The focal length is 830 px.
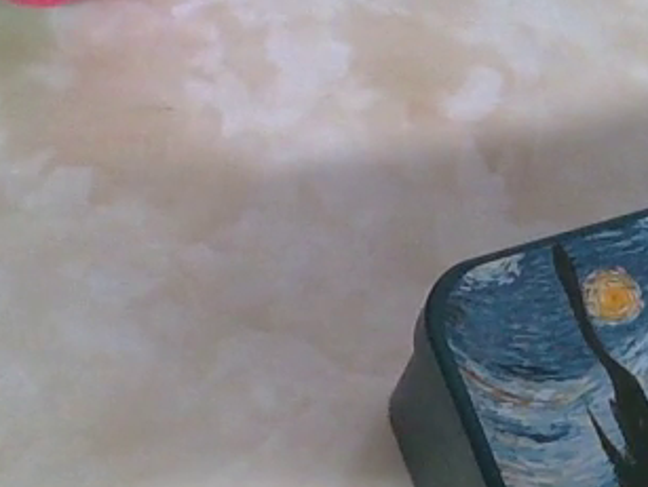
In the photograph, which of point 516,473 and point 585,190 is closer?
point 516,473

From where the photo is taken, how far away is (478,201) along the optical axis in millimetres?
265

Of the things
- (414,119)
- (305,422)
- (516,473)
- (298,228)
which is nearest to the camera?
(516,473)

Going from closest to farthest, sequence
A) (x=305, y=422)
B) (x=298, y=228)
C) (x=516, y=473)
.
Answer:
(x=516, y=473)
(x=305, y=422)
(x=298, y=228)

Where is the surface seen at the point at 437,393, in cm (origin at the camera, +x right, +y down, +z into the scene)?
(2.4, 3.1, 16.9)

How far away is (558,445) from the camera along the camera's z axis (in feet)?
0.507

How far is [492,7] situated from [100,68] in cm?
13.5

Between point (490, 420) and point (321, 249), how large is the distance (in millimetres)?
108

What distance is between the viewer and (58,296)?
24.1 cm

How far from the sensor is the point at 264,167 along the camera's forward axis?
0.265m

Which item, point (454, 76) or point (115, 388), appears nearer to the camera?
point (115, 388)

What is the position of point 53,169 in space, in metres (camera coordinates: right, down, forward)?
(-0.079, -0.021, 0.259)

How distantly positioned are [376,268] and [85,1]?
0.130 meters

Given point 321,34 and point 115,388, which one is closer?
point 115,388

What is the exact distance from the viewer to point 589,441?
15.6 cm

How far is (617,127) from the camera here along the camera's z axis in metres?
0.282

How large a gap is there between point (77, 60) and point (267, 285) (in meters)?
0.096

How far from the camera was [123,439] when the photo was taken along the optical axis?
22.4 centimetres

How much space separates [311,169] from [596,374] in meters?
0.128

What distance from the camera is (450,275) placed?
171mm

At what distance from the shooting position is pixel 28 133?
10.39 inches

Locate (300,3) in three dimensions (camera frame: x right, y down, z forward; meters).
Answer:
(-0.007, -0.080, 0.294)

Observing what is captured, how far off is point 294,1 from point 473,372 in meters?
0.175
